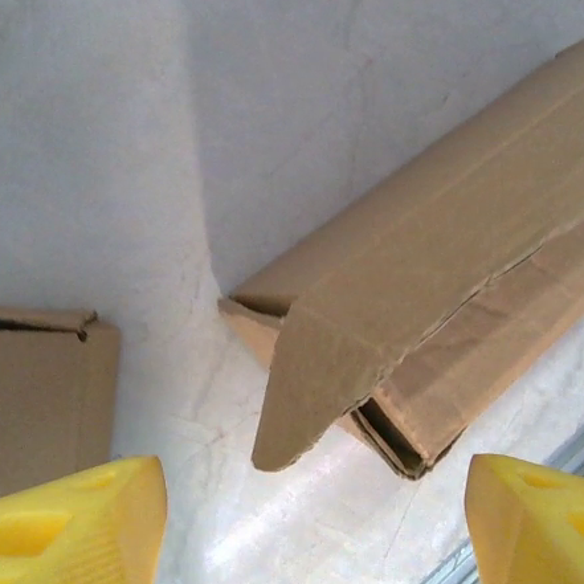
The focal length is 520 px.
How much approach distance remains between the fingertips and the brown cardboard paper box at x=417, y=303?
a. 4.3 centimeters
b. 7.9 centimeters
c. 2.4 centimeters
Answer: a. 4.3 centimeters
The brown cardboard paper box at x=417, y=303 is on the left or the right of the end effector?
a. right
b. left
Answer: a. right
